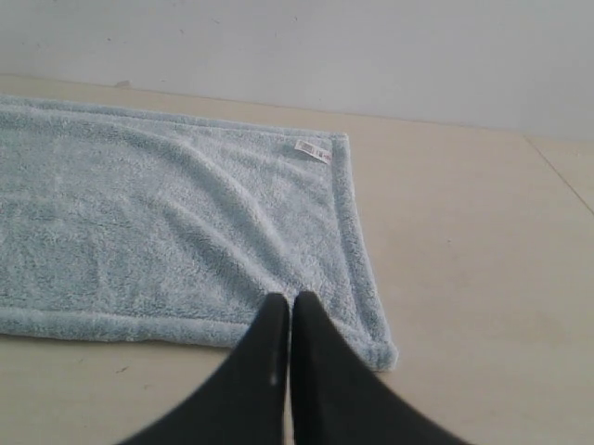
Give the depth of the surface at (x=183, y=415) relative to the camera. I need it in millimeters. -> 65 millimeters
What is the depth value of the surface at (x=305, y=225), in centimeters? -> 42.9 centimeters
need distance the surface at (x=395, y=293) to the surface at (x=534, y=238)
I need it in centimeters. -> 18.2 centimeters
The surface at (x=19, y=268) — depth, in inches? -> 13.5 inches
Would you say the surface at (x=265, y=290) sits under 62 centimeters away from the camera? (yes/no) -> yes
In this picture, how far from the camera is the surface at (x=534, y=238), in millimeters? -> 457 millimeters
